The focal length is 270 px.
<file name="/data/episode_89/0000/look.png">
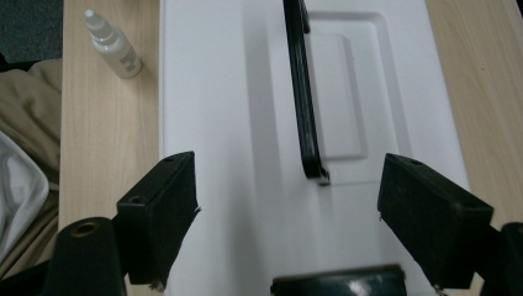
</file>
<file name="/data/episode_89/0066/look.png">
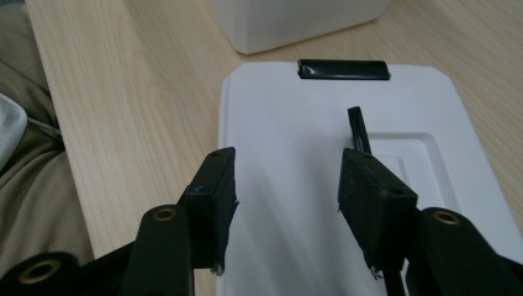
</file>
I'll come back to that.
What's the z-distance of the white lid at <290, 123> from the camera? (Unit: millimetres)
173 mm
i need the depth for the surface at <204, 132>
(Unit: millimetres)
196 mm
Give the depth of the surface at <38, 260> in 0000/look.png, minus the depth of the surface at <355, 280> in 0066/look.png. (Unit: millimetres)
179 mm
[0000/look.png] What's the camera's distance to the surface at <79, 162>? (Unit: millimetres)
268 mm
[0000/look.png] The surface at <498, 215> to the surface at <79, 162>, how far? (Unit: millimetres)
469 mm
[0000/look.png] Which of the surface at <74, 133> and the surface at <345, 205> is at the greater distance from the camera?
The surface at <74, 133>
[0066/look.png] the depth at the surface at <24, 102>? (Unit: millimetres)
301 mm
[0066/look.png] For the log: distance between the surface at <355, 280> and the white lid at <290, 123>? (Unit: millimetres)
97 mm
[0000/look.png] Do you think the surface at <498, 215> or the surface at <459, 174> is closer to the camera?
The surface at <459, 174>
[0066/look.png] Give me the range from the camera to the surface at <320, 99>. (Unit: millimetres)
182 mm
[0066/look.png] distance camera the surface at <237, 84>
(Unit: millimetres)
183 mm
